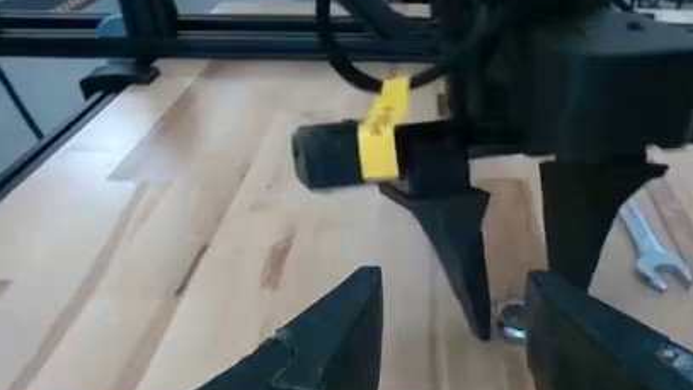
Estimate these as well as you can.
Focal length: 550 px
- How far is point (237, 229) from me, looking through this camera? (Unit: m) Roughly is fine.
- 0.31 metres
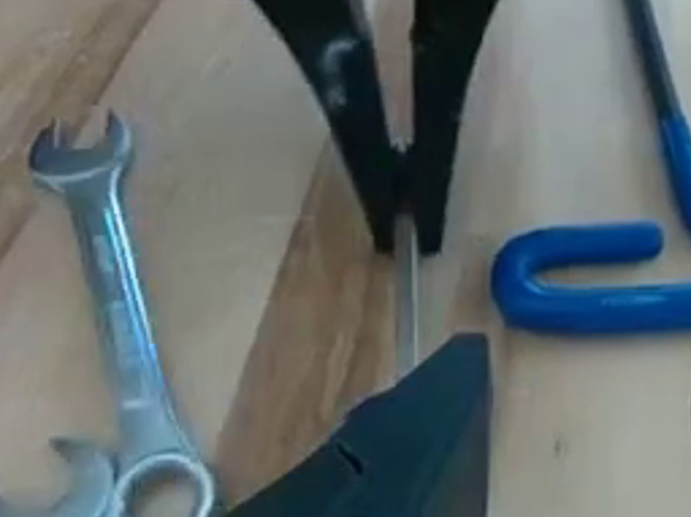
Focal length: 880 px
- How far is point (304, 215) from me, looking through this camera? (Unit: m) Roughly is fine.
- 0.23 metres
